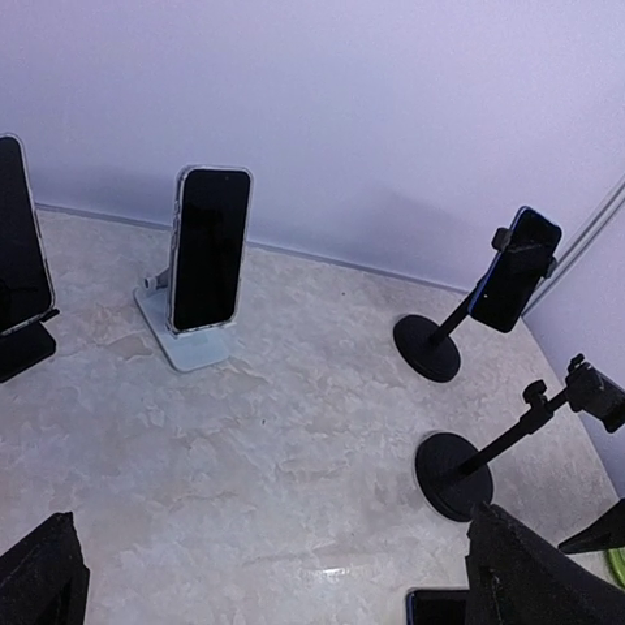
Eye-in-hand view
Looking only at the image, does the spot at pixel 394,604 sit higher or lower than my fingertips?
Lower
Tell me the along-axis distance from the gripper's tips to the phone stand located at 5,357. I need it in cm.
23.9 cm
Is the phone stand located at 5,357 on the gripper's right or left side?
Left
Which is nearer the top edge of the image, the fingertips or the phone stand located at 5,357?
The phone stand located at 5,357
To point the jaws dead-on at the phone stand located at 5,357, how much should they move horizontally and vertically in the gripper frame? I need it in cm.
22.8 cm left / 10.2 cm down
